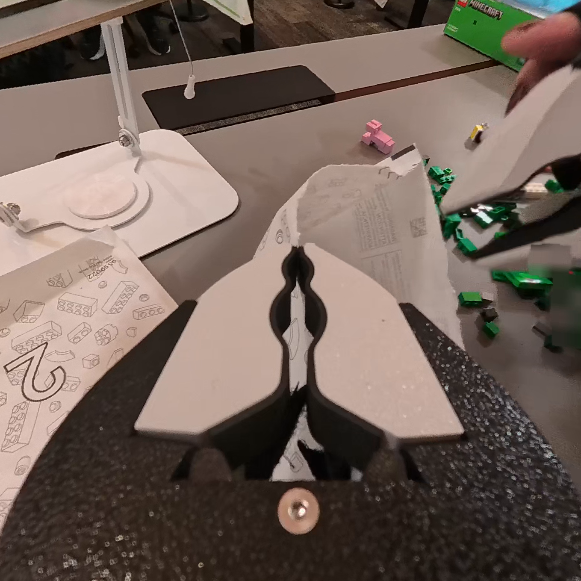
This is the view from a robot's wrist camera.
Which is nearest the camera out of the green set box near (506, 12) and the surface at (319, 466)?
surface at (319, 466)
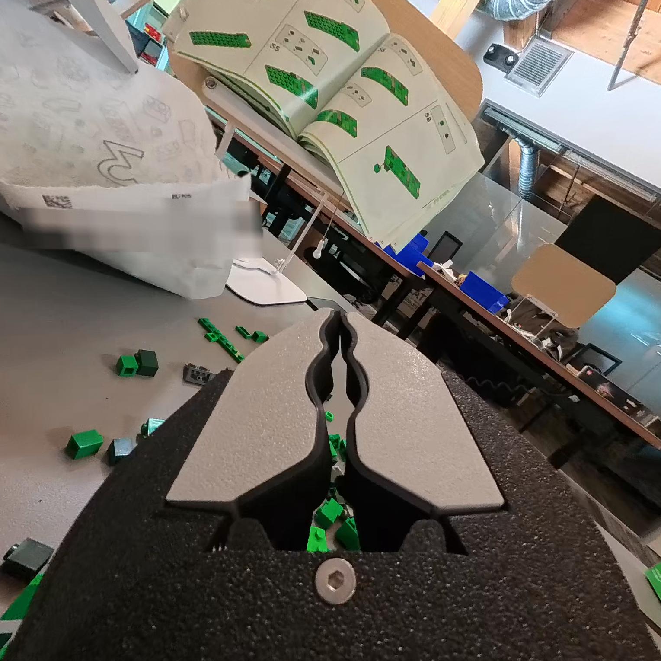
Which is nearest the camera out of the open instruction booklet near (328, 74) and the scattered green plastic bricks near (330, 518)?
scattered green plastic bricks
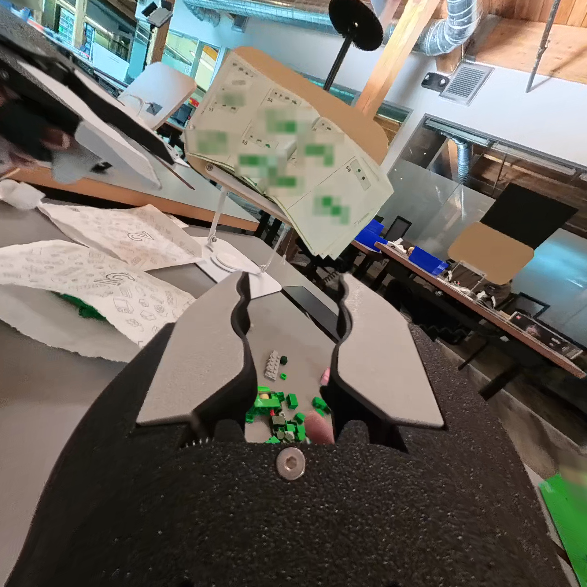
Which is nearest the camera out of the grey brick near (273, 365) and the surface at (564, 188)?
grey brick near (273, 365)
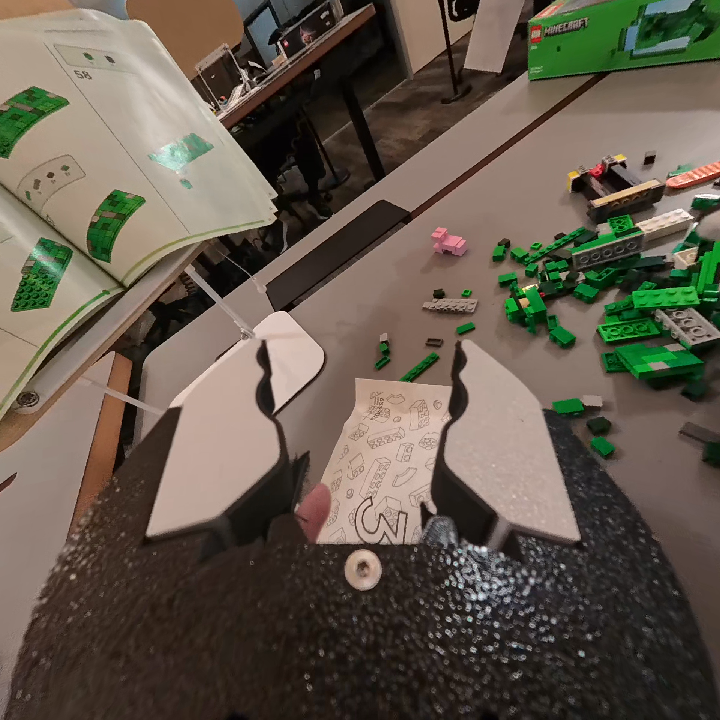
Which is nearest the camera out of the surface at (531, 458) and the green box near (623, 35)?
surface at (531, 458)
